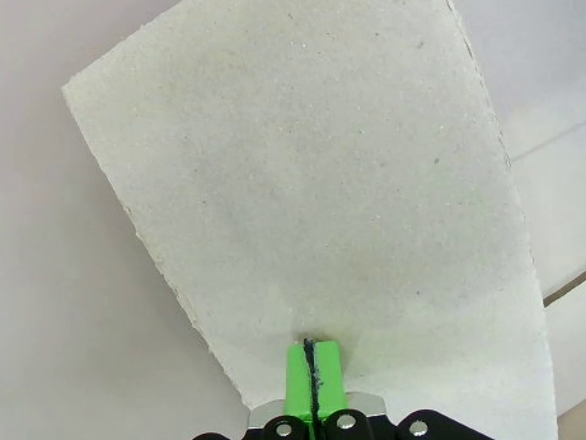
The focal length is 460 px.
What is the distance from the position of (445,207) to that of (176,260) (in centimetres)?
8.7

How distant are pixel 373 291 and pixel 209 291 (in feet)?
0.177

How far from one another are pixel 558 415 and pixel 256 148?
1.057ft

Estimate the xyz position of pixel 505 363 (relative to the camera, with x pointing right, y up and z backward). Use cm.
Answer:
(7.7, -5.0, -14.8)

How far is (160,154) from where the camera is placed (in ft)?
0.441

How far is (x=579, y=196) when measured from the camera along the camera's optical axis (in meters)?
0.239

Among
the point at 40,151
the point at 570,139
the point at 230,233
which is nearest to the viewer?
the point at 230,233

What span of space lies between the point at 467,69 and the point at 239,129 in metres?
0.066

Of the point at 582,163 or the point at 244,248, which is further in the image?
the point at 582,163

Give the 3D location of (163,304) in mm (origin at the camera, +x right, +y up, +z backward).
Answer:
(-69, -45, -235)

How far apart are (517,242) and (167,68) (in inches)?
4.64

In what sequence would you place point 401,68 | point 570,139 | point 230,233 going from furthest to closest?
point 570,139 → point 230,233 → point 401,68

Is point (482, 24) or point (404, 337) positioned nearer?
point (404, 337)

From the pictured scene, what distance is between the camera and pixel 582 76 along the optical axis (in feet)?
0.707

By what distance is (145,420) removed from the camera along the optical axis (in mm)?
260

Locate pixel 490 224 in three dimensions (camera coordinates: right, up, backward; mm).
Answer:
(59, -1, -130)

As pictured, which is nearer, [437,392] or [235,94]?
[235,94]

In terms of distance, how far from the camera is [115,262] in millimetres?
225

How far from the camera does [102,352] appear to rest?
9.51 inches

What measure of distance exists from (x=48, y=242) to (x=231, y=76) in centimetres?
15.4

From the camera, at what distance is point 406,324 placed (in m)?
0.146

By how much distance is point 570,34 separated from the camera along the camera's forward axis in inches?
8.16

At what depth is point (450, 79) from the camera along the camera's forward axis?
11.7cm
